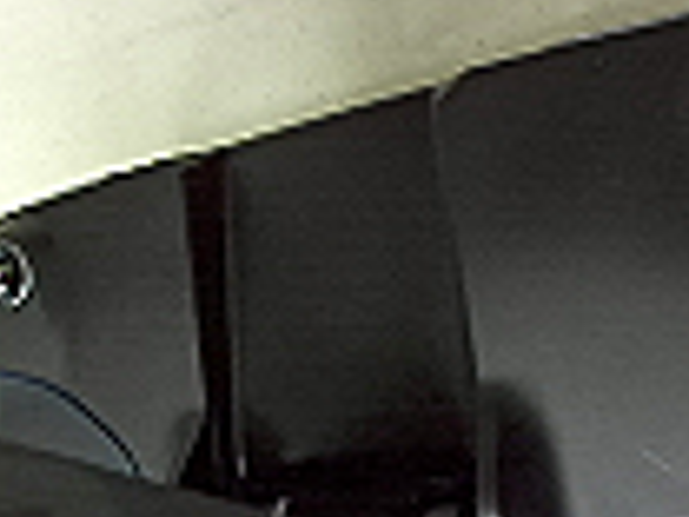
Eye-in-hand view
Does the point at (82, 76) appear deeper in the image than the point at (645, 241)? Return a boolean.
true

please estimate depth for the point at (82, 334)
46.9 centimeters

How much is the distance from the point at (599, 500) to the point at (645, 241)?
13.7 centimeters

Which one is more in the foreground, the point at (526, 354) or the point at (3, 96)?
the point at (526, 354)

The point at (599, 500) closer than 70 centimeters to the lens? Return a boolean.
true

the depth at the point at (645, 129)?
30.4 centimeters

